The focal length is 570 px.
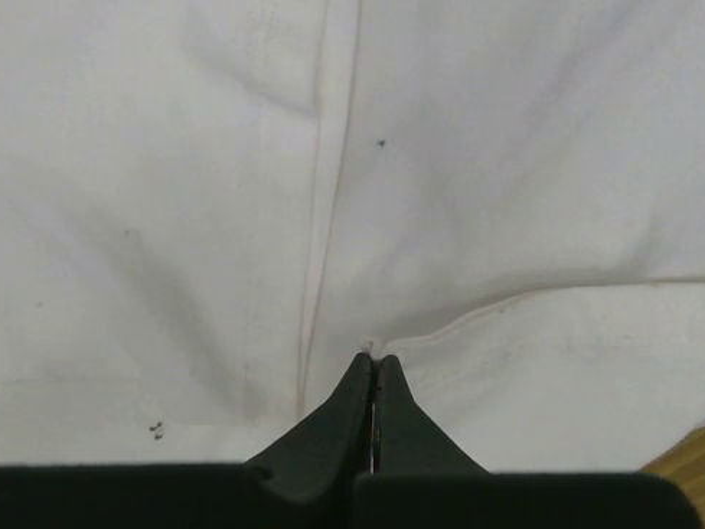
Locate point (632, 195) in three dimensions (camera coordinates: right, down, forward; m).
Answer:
(0.093, -0.023, 0.182)

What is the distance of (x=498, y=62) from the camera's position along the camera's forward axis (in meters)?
0.17

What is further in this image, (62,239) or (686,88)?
(62,239)

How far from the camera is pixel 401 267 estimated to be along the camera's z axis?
0.19 metres

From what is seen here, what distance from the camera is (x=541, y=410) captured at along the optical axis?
0.669ft

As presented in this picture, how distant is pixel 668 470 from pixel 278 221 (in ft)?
0.61

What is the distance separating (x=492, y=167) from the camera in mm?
182

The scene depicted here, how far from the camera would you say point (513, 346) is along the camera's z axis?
0.20 meters

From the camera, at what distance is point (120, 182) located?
188 mm

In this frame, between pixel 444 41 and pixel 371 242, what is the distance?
0.219 ft

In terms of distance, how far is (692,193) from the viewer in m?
0.18

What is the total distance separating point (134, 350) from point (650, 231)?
186 millimetres

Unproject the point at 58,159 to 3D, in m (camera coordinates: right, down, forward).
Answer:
(-0.092, -0.033, 0.187)

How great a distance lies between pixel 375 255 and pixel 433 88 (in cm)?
5.7

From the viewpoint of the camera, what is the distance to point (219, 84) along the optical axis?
0.581ft

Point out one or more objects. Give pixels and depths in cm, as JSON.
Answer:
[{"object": "shirt", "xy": [555, 159], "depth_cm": 18.0}]

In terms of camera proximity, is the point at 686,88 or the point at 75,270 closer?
the point at 686,88
